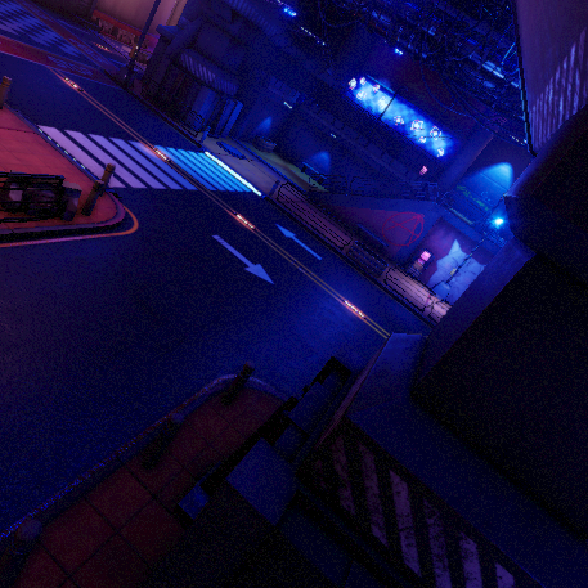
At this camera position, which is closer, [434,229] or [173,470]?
[173,470]

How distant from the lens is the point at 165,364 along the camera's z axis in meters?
9.04

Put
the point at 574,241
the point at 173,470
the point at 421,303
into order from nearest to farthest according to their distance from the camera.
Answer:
the point at 574,241
the point at 173,470
the point at 421,303

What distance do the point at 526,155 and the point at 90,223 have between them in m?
41.5

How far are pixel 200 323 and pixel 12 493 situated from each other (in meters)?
5.43

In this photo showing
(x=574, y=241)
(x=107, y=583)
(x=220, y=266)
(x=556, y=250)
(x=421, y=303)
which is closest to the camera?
(x=574, y=241)

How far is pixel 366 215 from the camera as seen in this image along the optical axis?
89.3 ft

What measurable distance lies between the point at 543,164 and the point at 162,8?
176ft

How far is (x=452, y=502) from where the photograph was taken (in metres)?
3.94

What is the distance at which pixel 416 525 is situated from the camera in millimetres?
4108

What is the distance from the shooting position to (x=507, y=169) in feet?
130

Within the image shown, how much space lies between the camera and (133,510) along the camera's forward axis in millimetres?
6255

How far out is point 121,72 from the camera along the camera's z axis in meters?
25.4

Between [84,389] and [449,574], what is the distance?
20.6 feet

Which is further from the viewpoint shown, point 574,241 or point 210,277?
point 210,277

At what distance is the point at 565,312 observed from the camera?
11.8 feet

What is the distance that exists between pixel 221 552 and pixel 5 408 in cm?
437

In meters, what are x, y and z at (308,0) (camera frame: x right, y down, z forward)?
(0.97, -19.83, 26.22)

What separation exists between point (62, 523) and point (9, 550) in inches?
47.6

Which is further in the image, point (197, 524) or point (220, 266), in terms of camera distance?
point (220, 266)

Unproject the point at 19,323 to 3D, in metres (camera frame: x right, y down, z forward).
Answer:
(-4.95, 0.49, 7.93)

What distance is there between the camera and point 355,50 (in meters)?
34.7

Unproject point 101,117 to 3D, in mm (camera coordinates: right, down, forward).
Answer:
(-8788, -8144, 18907)
